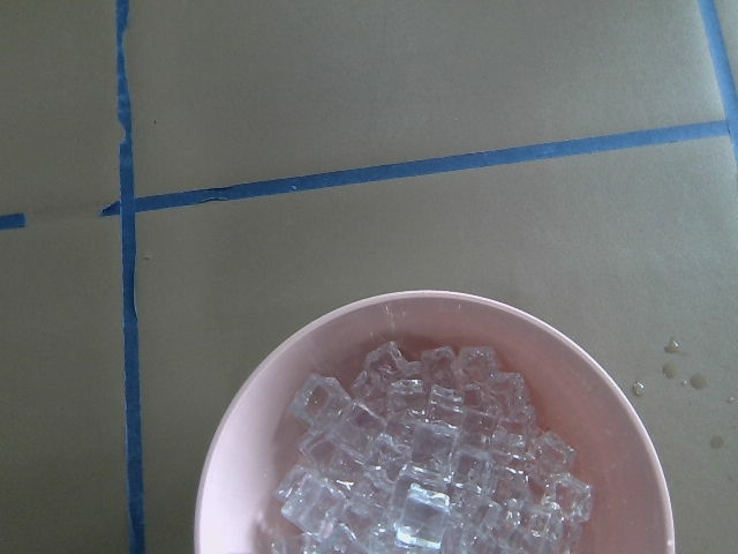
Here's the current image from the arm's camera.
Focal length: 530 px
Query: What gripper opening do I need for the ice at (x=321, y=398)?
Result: 2.8 centimeters
